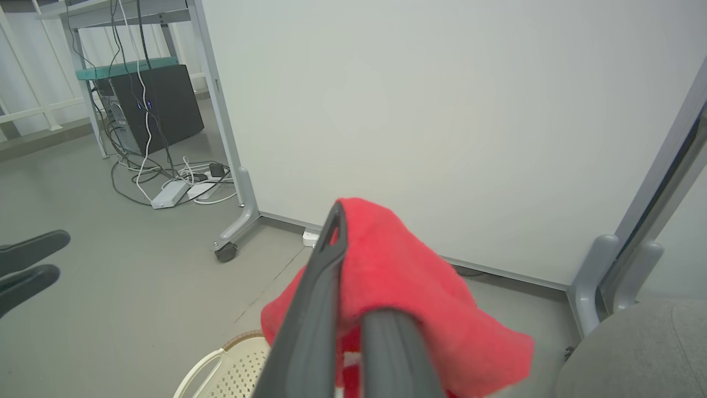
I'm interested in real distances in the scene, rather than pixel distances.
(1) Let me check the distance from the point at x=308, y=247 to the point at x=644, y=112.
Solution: 32.8 inches
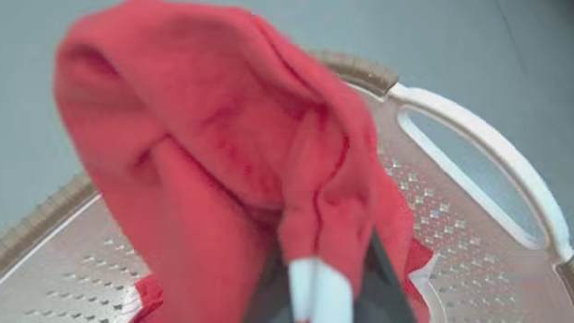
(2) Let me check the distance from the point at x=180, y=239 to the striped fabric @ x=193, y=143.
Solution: 0.9 inches
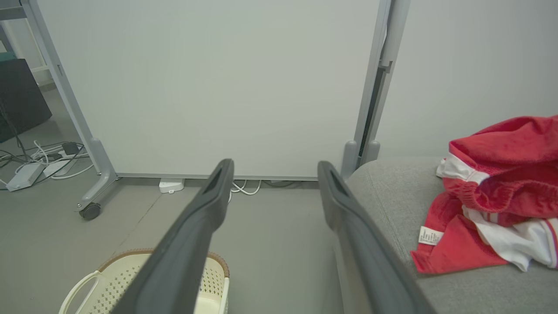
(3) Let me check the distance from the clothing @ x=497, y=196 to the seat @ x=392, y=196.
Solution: 5.3 inches
